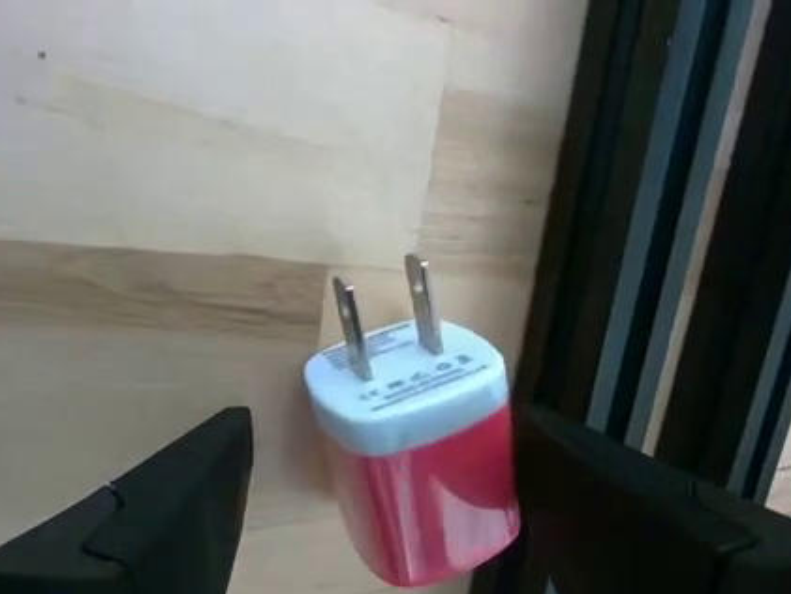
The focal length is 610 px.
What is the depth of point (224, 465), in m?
0.087
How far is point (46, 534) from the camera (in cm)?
6.2
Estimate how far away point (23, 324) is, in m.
0.090
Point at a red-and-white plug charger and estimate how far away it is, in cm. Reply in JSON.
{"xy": [406, 384], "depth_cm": 9.5}
